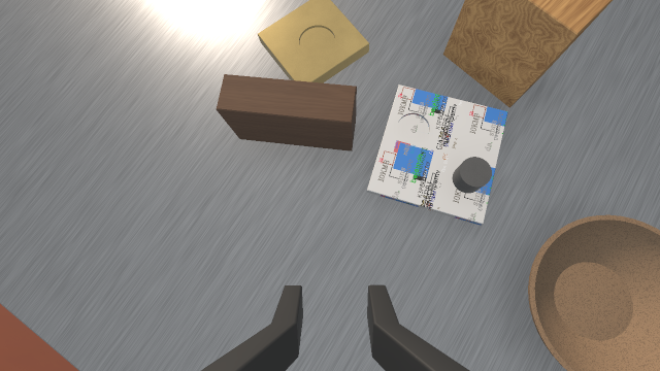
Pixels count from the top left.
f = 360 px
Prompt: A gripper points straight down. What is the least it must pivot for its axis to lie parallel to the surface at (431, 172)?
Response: About 90 deg

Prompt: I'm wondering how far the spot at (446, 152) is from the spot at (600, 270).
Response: About 0.173 m

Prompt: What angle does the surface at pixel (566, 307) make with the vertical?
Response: About 90 deg

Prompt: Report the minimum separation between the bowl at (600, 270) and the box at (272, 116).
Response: About 0.186 m

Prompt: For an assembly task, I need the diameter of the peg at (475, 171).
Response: About 0.028 m

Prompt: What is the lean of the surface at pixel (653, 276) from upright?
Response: About 50 deg

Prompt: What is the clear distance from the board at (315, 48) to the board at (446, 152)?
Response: About 0.054 m

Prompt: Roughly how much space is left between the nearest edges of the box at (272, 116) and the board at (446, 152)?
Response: About 0.026 m

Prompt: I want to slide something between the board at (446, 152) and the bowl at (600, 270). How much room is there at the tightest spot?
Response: About 0.050 m

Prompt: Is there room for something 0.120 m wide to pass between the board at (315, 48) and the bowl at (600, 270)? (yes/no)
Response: Yes

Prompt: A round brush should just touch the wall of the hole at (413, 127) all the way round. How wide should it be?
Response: About 0.032 m

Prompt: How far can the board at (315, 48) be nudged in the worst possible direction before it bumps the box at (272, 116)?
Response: About 0.022 m

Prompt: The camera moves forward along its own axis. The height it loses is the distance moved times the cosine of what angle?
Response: About 15 deg

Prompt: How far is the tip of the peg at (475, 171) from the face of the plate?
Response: About 0.025 m

